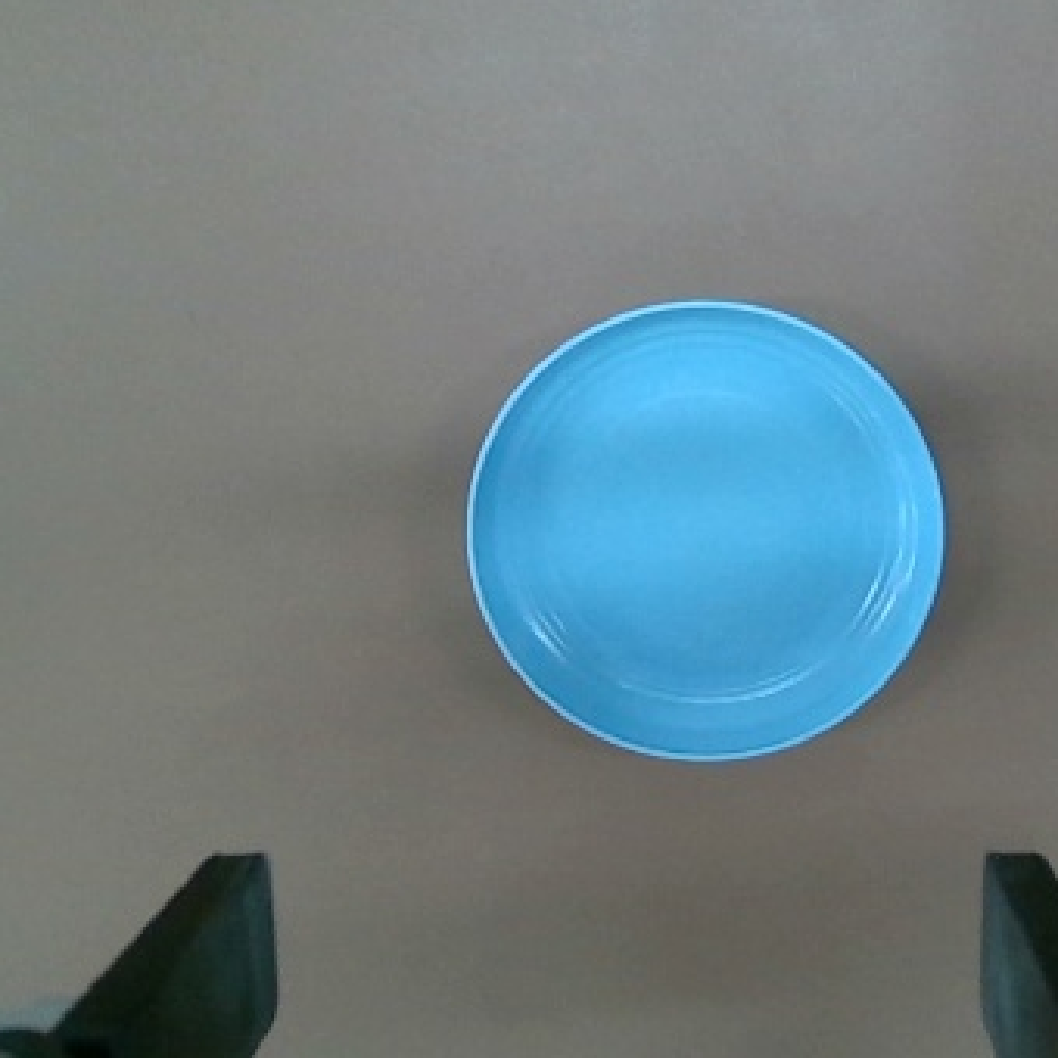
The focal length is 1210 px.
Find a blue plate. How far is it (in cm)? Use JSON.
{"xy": [707, 518], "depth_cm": 51.6}
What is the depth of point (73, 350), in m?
0.510
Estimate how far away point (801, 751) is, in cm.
54.0
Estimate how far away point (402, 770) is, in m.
0.542
